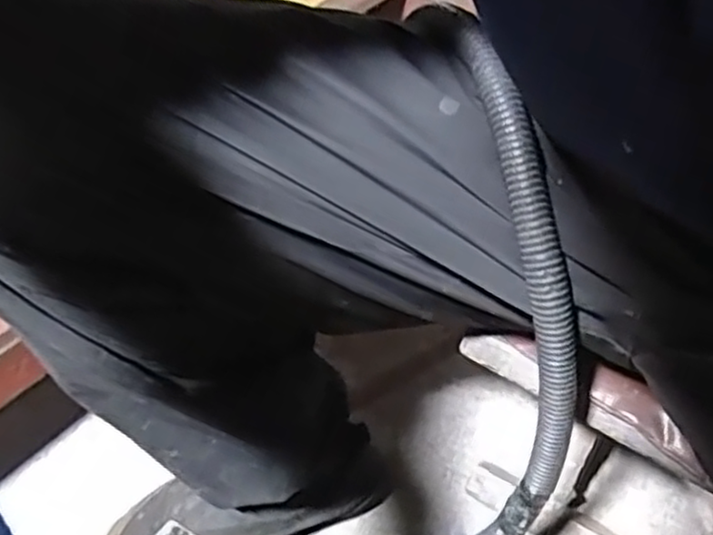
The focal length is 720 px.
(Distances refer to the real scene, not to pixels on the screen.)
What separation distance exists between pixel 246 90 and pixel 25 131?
0.10 m

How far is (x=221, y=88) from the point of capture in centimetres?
36.3

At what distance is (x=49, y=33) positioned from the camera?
381 mm

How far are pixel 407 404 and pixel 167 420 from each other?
287 mm

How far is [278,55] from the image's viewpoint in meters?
0.37

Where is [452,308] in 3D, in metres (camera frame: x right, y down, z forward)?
(0.060, 0.025, 0.425)

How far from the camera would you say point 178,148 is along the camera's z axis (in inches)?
14.24

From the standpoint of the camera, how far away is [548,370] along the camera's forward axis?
1.237 ft

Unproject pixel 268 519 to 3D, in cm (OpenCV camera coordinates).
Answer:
(-6.5, 20.4, 59.1)

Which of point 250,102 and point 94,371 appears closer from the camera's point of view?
point 250,102

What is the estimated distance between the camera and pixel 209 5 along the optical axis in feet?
1.27

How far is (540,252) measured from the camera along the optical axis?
0.35 m

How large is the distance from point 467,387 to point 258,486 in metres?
0.27

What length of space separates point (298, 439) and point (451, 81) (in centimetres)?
27.4

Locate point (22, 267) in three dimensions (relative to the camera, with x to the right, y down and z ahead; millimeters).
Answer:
(-151, 2, 379)

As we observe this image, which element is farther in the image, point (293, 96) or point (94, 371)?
point (94, 371)

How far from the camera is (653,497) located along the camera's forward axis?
60.4cm

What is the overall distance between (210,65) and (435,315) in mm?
183

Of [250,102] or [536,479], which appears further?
[536,479]

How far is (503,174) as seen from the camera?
35.9cm
